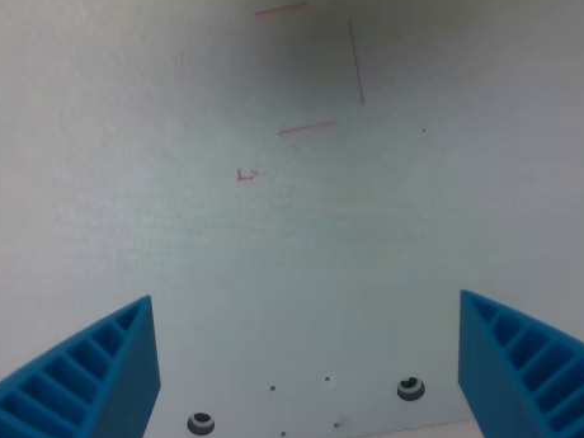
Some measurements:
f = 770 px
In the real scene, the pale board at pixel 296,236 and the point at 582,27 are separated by 20cm, point to point.
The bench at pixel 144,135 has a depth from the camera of 44cm.
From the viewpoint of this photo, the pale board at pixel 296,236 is 46cm away.
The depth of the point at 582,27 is 42cm.
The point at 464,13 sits 42cm from the camera.
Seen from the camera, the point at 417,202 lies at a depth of 46cm.
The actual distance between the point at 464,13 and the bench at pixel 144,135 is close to 19cm.
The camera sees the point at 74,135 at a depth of 44cm.
